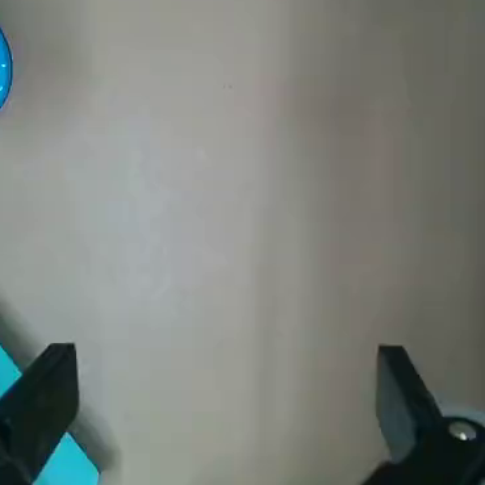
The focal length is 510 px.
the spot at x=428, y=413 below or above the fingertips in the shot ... below
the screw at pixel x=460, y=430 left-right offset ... right 47 mm
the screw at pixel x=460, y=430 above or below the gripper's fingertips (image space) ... below
